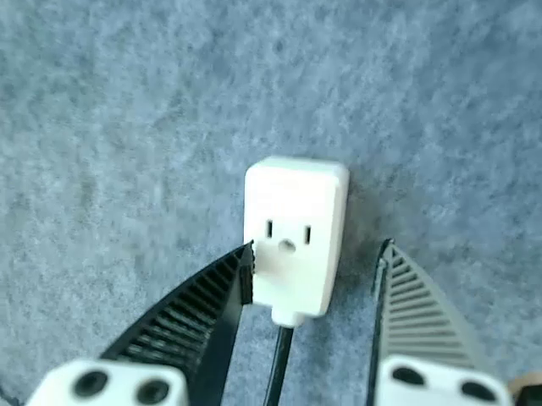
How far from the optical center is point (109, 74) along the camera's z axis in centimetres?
13.8

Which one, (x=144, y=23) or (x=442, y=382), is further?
(x=144, y=23)

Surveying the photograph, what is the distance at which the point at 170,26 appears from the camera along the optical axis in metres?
0.128

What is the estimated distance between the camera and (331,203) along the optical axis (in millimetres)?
113

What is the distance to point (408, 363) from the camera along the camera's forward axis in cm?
7.6

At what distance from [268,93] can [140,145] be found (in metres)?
0.053

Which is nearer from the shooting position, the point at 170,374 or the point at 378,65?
the point at 170,374

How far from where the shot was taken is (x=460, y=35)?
105mm

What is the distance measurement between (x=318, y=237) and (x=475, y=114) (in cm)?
5.7

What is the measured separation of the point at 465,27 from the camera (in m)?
0.104

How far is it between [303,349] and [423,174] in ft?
0.254

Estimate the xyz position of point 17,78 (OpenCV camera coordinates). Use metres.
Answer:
(-0.099, -0.050, 0.150)

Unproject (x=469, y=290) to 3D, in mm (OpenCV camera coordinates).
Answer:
(62, 27, 121)

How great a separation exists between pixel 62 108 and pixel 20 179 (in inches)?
1.55

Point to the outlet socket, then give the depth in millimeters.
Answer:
[296, 203], 116 millimeters

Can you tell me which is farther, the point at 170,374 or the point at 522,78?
the point at 522,78

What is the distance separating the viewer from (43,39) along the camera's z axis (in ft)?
0.466

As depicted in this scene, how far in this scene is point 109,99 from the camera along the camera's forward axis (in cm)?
14.0
